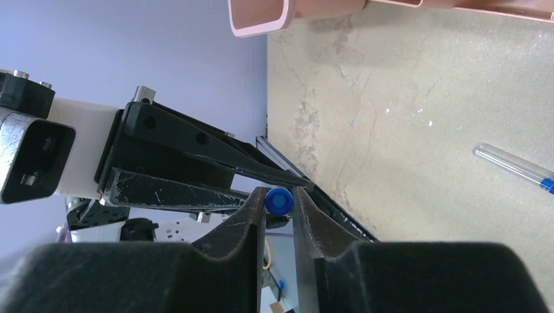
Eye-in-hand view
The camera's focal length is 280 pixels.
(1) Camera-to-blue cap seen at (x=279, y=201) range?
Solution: approx. 12.9 cm
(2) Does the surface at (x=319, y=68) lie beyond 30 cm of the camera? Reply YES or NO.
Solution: YES
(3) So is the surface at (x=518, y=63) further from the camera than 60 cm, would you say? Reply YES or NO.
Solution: NO
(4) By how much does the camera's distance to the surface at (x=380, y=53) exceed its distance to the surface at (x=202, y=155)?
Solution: approx. 22.0 cm
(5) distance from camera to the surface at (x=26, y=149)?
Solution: approx. 13.3 cm
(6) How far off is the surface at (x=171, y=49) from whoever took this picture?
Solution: approx. 67.0 cm
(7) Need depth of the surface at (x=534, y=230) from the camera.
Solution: approx. 28.3 cm
